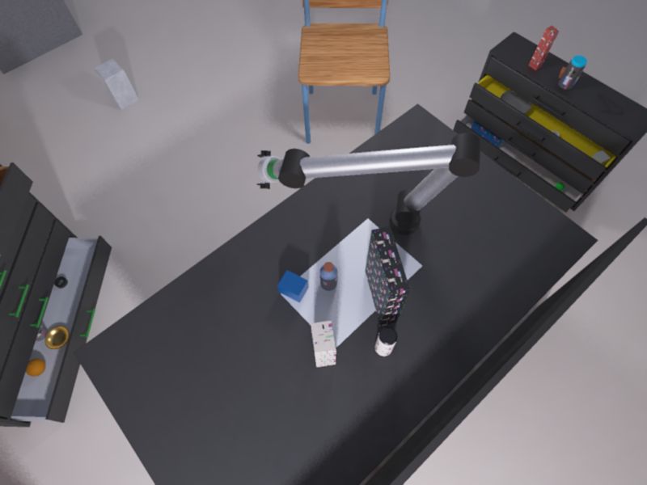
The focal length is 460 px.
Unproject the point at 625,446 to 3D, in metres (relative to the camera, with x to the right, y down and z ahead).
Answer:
(1.214, 0.821, 1.829)

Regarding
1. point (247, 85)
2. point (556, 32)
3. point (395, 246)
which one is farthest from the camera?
point (247, 85)

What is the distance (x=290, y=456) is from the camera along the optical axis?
1274 mm

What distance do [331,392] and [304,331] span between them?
203 mm

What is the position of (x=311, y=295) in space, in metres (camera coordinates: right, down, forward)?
(-0.038, 0.174, 1.493)

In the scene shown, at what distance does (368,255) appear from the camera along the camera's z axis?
1.408 metres

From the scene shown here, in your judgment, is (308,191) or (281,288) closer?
(281,288)

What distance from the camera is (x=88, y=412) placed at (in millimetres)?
1920

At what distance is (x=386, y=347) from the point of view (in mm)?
1310

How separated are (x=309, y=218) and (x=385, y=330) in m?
0.522

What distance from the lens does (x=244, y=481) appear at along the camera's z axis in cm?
124.7

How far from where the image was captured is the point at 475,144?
1217 millimetres

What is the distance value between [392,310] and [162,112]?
2.033 m

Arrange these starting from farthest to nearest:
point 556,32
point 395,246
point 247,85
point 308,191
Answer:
point 247,85, point 556,32, point 308,191, point 395,246

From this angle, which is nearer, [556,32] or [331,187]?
[331,187]

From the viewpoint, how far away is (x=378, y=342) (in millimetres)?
1326

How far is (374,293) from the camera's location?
1.419 m

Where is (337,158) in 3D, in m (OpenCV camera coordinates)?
(0.040, -0.241, 1.296)

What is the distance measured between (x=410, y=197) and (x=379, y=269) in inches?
12.25

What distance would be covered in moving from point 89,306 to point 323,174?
4.554 ft

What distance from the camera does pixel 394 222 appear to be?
1575mm

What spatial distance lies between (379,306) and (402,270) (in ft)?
0.678
